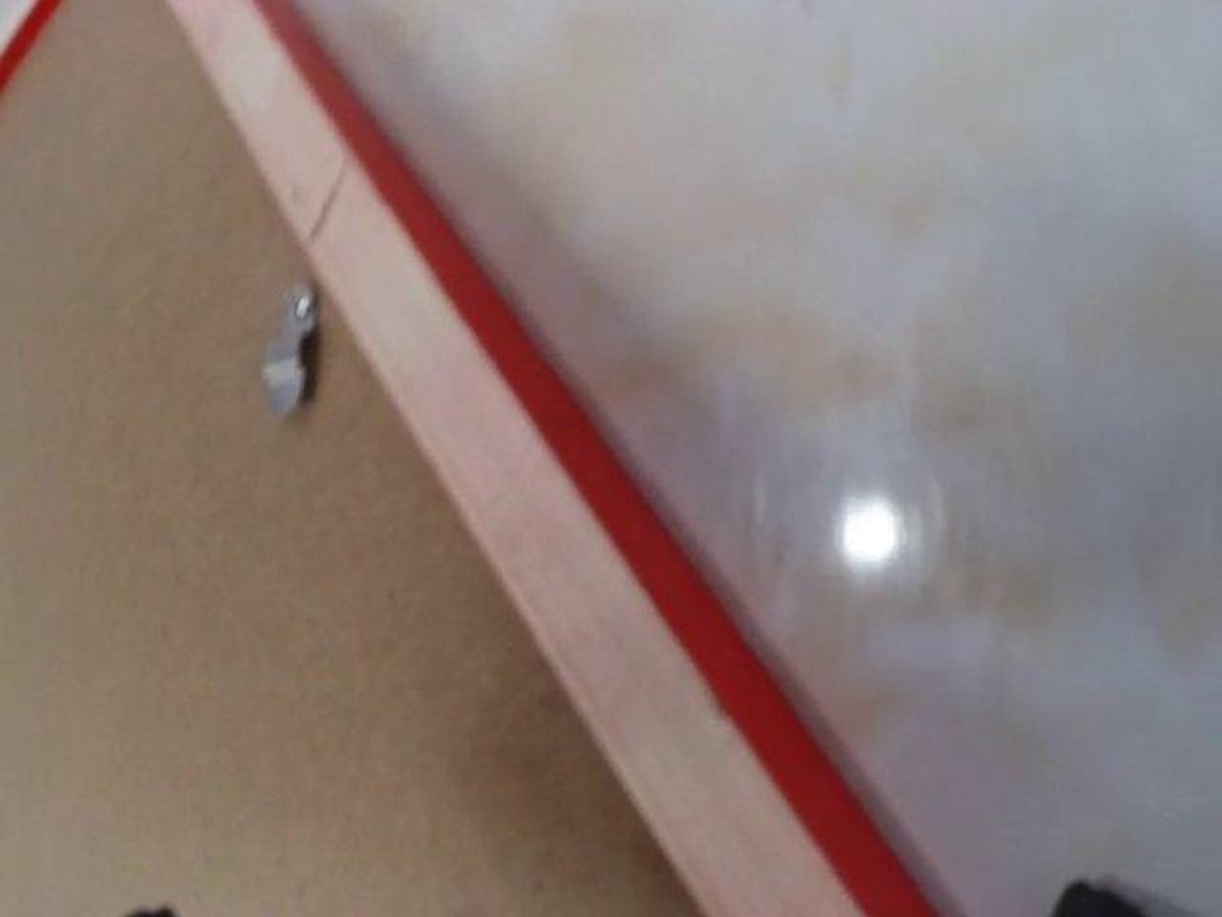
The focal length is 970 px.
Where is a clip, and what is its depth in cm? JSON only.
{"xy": [289, 354], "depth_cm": 16.0}
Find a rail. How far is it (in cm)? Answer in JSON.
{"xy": [554, 574], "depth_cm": 12.2}
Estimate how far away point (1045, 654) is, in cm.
10.2
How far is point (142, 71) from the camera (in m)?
0.221
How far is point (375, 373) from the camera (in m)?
0.151
